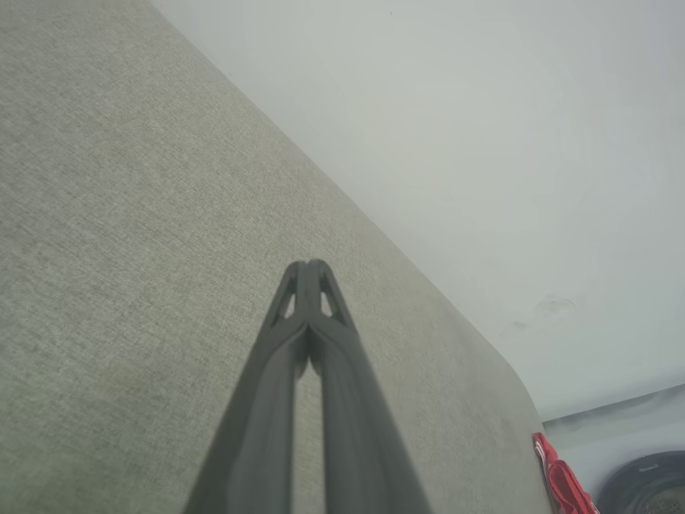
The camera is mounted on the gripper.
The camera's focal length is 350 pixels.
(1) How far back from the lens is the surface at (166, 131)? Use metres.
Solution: 0.241 metres
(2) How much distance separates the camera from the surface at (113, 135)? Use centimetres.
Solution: 20.2 centimetres
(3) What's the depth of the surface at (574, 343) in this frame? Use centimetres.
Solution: 92.0 centimetres
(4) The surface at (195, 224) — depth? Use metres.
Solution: 0.218 metres
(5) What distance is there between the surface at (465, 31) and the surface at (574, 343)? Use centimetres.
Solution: 80.7 centimetres
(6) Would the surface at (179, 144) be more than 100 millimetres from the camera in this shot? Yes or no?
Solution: yes
